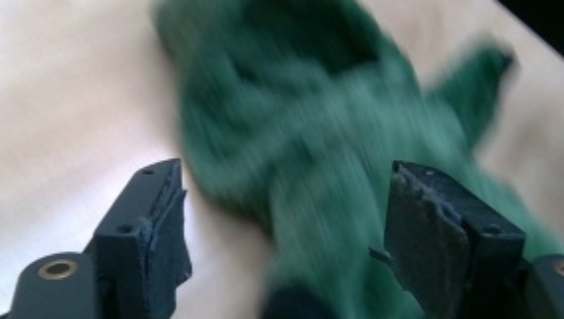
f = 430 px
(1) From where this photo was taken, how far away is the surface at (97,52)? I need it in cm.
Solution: 19.3 cm
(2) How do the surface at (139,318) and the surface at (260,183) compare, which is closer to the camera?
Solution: the surface at (139,318)
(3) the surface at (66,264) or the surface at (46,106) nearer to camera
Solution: the surface at (66,264)
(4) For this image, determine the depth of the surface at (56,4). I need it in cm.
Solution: 19.9 cm
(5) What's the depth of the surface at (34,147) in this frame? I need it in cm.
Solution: 15.2 cm
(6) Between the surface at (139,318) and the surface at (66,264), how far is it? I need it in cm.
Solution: 1.5 cm
